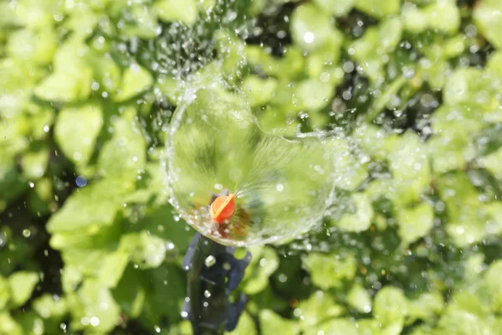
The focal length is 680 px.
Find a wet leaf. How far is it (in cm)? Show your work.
Pixel: (79, 132)
Edge pixels: (72, 161), (84, 105)
Apparent span = √((84 - 72)² + (161 - 105)²) = 57 px
Real span ≈ 3.5 cm
Depth = focal length × real span / apparent span = 680 × 3.5 / 57 = 41.8 cm
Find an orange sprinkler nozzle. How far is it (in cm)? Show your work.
Pixel: (222, 208)
Edge pixels: (215, 221), (232, 193)
Apparent span = √((232 - 215)² + (221 - 193)²) = 33 px
Real span ≈ 1.6 cm
Depth = focal length × real span / apparent span = 680 × 1.6 / 33 = 33.0 cm
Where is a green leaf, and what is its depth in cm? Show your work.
Pixel: (89, 207)
Edge pixels: (48, 229), (132, 184)
Apparent span = √((132 - 48)² + (229 - 184)²) = 95 px
Real span ≈ 5.7 cm
Depth = focal length × real span / apparent span = 680 × 5.7 / 95 = 40.8 cm
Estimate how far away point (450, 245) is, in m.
0.49
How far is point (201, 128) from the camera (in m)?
0.42
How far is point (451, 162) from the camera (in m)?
0.46
